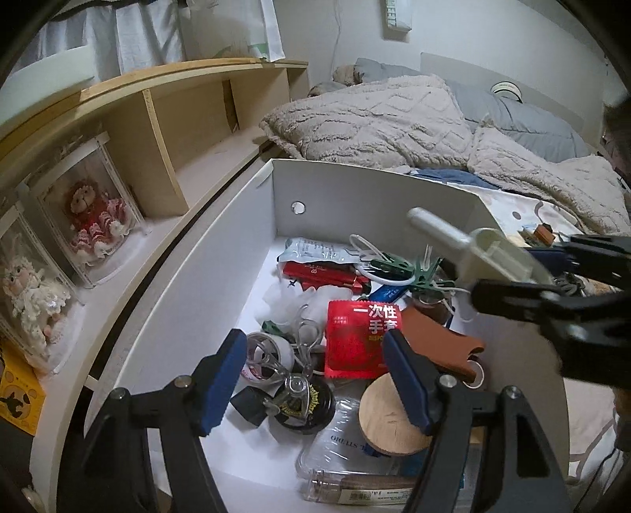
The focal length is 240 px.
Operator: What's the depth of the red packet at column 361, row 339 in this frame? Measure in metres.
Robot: About 0.183 metres from the camera.
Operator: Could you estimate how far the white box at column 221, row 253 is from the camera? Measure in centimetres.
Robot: About 18.8 centimetres from the camera.
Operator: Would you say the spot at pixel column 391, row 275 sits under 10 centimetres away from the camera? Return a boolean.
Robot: False
